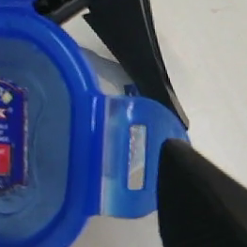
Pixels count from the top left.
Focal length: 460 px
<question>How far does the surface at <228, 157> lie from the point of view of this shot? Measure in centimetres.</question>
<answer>about 32.6 cm</answer>
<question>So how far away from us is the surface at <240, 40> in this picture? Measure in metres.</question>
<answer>about 0.333 m</answer>
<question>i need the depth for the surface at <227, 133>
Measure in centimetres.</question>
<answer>about 32.7 cm</answer>
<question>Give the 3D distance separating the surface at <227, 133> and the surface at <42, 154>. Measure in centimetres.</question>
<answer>about 21.1 cm</answer>
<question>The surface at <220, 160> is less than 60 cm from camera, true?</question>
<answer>yes</answer>
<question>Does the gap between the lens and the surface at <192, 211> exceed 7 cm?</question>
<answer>yes</answer>
